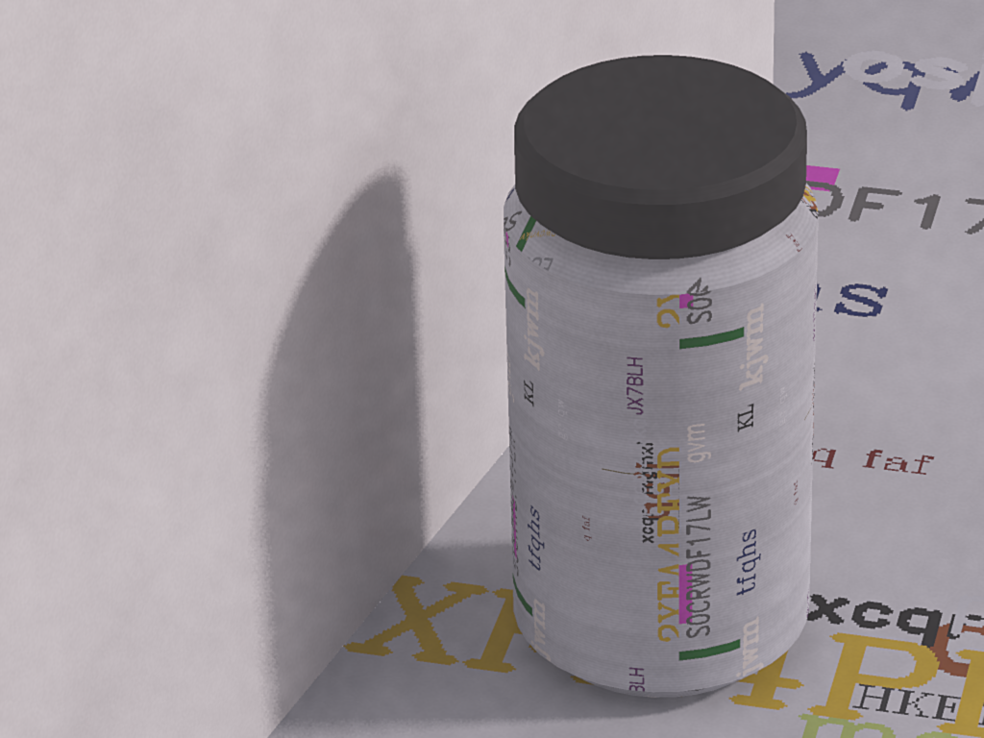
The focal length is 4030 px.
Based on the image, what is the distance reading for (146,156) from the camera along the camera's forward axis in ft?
2.291

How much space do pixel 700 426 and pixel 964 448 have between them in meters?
0.130

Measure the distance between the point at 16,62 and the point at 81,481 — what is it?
3.42 inches

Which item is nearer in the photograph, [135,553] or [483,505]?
[135,553]

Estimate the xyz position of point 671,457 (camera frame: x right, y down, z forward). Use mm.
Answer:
(34, 17, 768)

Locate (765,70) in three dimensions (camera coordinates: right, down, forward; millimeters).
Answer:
(67, -73, 983)

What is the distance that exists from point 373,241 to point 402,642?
0.285ft

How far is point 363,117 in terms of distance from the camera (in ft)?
2.548

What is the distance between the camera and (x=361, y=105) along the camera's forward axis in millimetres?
775

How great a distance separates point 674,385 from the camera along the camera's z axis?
759 millimetres

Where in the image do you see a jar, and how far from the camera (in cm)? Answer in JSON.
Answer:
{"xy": [660, 373], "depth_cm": 75.8}

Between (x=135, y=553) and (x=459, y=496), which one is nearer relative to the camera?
(x=135, y=553)

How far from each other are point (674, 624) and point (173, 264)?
13.6 cm

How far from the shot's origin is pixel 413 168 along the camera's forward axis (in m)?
0.804

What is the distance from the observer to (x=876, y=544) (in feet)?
2.786

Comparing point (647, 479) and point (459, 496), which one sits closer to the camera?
point (647, 479)

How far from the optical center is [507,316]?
781 mm

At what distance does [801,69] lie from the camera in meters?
1.022
